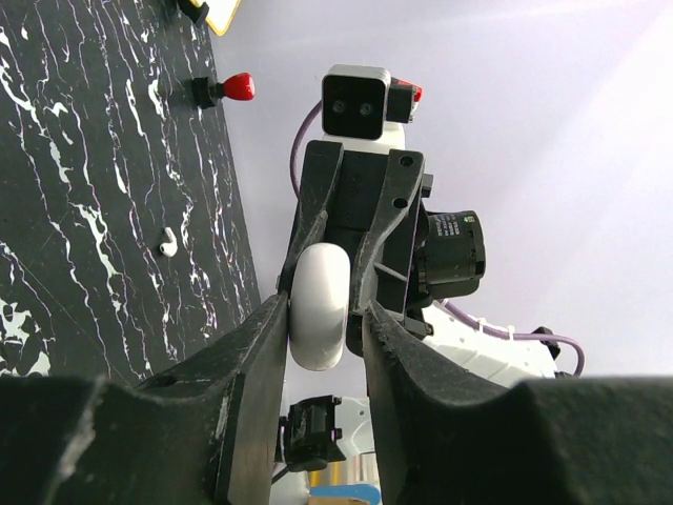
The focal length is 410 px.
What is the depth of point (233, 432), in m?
0.069
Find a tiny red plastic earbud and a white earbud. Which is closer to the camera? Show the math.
Tiny red plastic earbud: pixel (239, 86), depth ≈ 54.2 cm
White earbud: pixel (169, 247), depth ≈ 42.1 cm
Compare the depths: 42.1 < 54.2
Closer: white earbud
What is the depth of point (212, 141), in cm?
60.2
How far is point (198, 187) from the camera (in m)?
0.529
